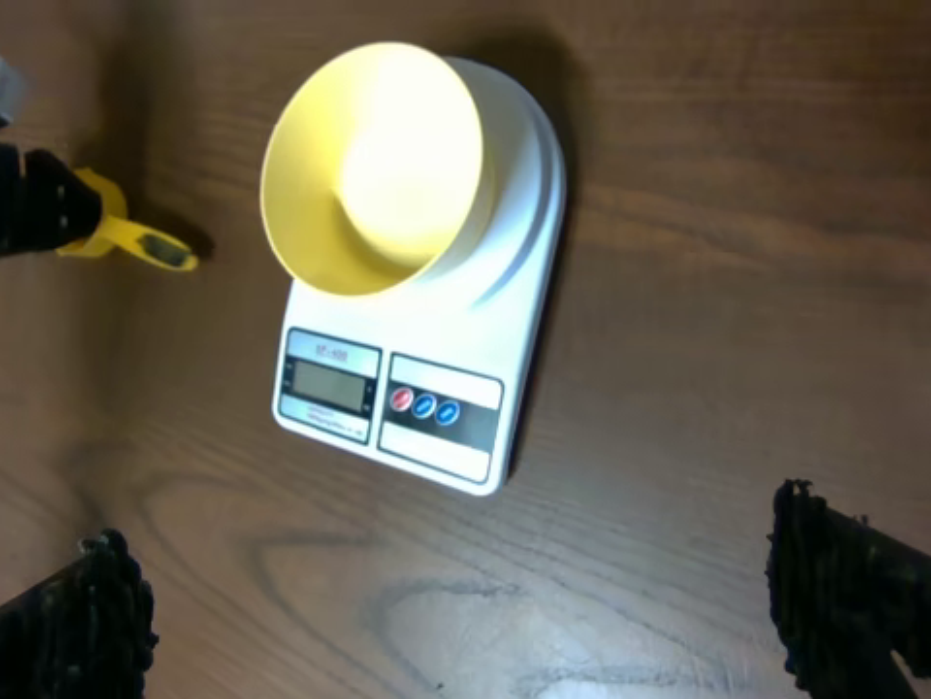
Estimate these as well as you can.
**Question:** The small display sideways from the fingers: how far (cm)?
**Answer:** 6.8 to the left

**Question:** Is the pale-yellow bowl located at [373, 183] on the gripper's right or left side?
**Answer:** left

**Question:** Which side of the fingers is the white scale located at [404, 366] on, and how far over (cm)?
**Answer:** 1.8 to the left

**Question:** Which way, up or down in its own camera frame, should the end effector shift to point directly at the pale-yellow bowl?
**Answer:** up

